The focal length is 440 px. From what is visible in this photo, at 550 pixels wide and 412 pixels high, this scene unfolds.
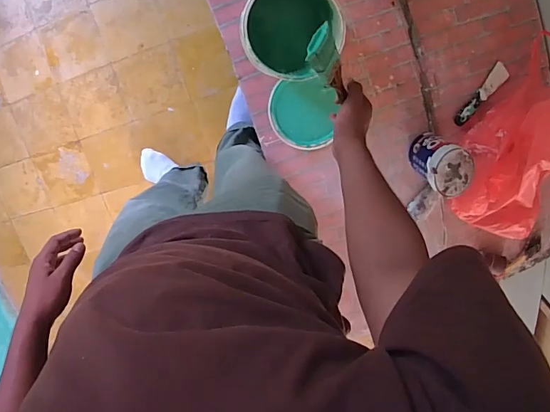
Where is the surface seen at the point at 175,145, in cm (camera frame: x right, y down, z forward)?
(-32.2, -19.4, 138.1)

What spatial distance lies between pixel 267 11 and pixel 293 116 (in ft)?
0.783

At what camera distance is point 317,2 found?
2.954ft

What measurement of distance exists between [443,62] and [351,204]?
0.591 meters

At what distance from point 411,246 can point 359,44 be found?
595 mm

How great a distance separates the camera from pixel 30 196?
1395 mm

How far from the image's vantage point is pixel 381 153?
1.025m

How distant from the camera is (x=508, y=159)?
95.2cm

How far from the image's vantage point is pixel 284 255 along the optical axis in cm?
50.6

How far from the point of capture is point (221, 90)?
1323mm

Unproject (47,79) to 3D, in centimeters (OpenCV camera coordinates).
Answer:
(-73.2, -41.0, 124.5)

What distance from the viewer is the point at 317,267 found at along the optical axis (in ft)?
1.760

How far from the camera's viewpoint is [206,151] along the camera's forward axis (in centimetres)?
139.9

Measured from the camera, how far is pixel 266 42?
36.07 inches

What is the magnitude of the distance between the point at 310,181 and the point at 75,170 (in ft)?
2.704

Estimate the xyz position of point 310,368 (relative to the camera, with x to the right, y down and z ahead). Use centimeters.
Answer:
(2.6, 9.8, 25.4)
